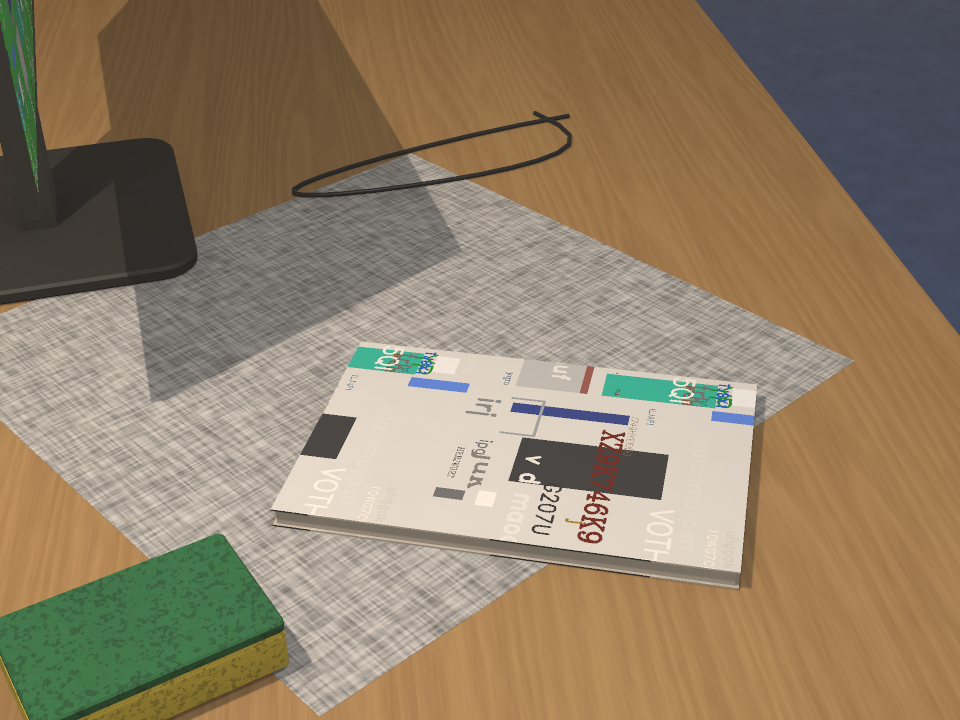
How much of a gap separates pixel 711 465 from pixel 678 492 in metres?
0.030

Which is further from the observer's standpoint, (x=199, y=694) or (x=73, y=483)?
(x=73, y=483)

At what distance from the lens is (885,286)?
88.2 cm

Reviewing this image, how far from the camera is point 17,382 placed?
80.4cm

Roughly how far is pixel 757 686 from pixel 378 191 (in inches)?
20.79

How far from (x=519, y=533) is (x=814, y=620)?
0.146 metres

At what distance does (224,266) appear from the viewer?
0.917m

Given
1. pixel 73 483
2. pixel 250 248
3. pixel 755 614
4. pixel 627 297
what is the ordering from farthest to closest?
1. pixel 250 248
2. pixel 627 297
3. pixel 73 483
4. pixel 755 614

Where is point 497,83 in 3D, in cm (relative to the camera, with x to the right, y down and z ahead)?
(1.5, -24.2, 118.1)

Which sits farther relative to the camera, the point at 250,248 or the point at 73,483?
the point at 250,248

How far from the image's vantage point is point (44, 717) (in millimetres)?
551

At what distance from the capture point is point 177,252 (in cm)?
91.4

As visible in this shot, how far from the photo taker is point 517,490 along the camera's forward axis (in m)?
0.695

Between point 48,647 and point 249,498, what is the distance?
15.2cm

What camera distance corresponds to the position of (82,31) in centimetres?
130.7

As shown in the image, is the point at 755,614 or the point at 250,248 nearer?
the point at 755,614

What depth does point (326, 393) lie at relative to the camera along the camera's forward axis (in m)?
0.790

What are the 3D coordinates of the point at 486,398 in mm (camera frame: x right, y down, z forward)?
(4, 22, 764)

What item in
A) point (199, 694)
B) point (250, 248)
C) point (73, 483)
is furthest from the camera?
point (250, 248)

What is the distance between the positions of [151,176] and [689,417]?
1.579 feet

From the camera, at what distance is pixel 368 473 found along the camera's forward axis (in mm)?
708

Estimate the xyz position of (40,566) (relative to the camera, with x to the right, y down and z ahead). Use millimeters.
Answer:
(-218, 102, 669)

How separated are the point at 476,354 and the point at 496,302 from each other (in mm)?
80
